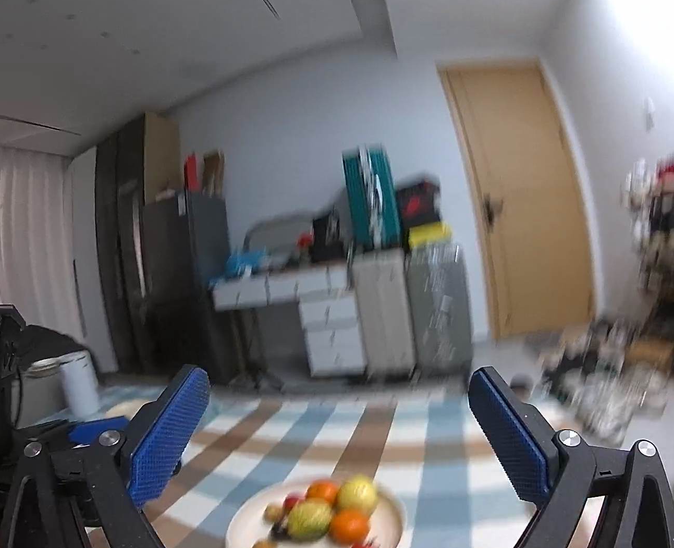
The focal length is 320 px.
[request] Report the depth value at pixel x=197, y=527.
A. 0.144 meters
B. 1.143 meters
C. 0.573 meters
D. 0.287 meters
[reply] D
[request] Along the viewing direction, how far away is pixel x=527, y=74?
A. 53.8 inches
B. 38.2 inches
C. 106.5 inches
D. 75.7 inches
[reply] D
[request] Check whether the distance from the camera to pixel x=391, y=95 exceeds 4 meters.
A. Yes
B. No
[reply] B
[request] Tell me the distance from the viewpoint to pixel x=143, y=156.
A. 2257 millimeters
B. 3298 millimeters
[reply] A
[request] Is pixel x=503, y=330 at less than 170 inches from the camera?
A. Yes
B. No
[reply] A
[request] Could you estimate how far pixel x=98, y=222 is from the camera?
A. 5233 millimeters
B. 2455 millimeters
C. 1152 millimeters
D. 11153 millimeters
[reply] B
